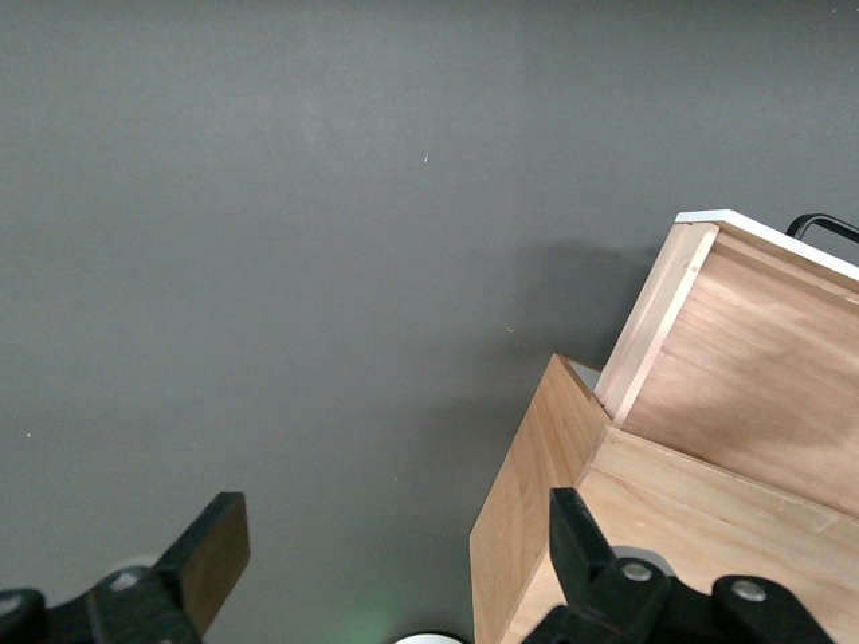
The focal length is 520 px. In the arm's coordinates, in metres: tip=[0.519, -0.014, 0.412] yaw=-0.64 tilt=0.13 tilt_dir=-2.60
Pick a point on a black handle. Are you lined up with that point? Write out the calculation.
Black handle: at (834, 224)
Where the gripper would land: (442, 305)
Error right in the image ≈ 0.323 m
Error up in the image ≈ 0.085 m
Image right, in the arm's axes = (cos(yaw), sin(yaw)) = (cos(-0.64), sin(-0.64)) = (0.802, -0.597)
Image up, in the arm's axes = (-sin(yaw), cos(yaw)) = (0.597, 0.802)
Move = error right * image right + error up * image up = 0.323 * (0.802, -0.597) + 0.085 * (0.597, 0.802) = (0.310, -0.125) m
Target = tip + move = (0.519, -0.014) + (0.310, -0.125) = (0.829, -0.139) m
Distance to move = sqrt(0.310^2 + (-0.125)^2) = 0.334 m
Lined up (within 0.02 m)? 0.334 >= 0.02, so no
